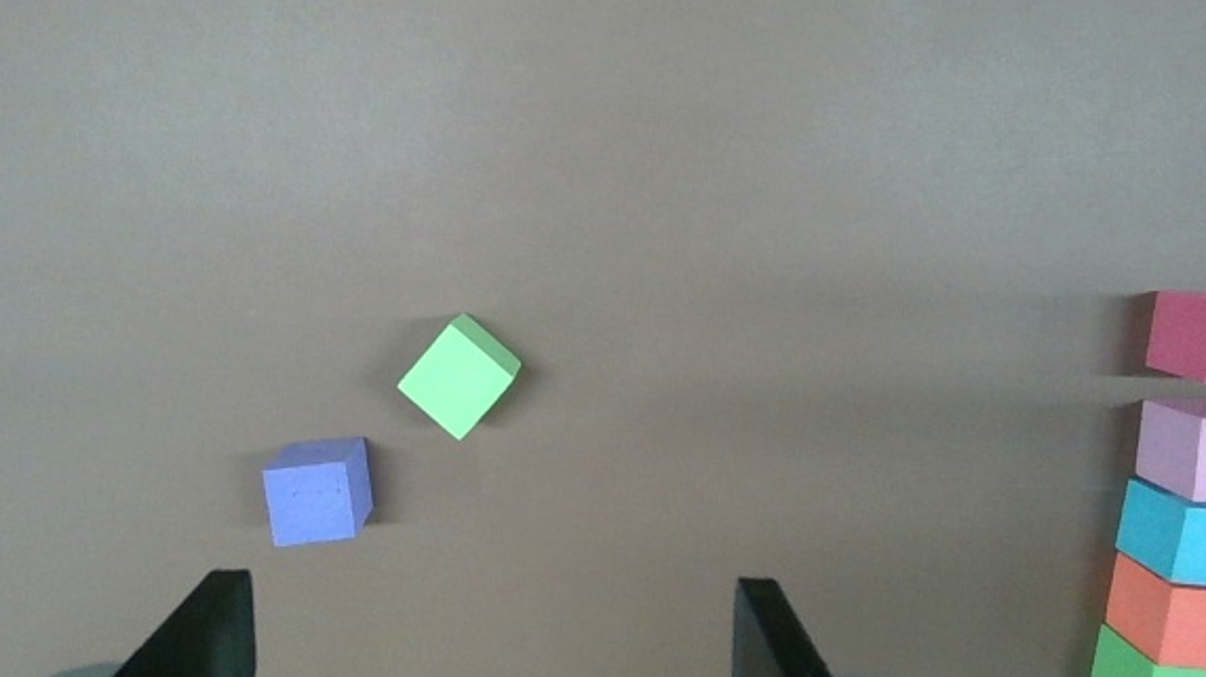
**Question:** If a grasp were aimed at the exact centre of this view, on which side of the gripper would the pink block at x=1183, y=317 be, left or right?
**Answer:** right

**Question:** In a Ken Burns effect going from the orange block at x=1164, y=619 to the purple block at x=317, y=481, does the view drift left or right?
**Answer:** left

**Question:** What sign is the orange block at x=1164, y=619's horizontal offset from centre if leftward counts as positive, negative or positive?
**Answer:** negative

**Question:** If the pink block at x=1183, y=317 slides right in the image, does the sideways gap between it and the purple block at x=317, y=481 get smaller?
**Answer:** no

